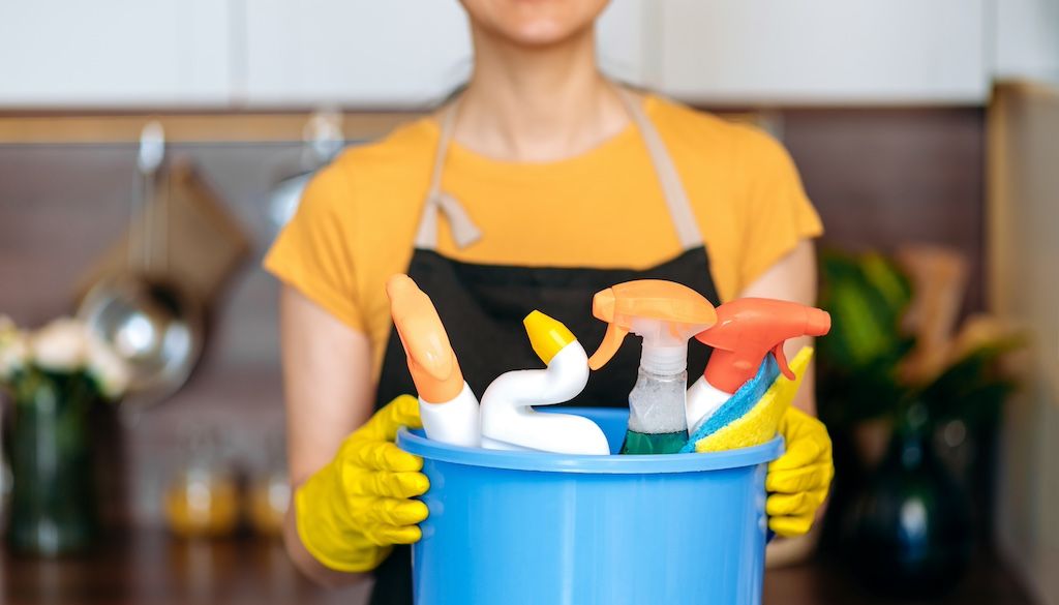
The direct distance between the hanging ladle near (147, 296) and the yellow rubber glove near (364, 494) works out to 1.3 meters.
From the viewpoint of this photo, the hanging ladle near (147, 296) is 2.6 meters away.
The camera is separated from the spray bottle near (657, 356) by 1.2 meters.
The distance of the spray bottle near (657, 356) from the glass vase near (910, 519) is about 1.1 meters.
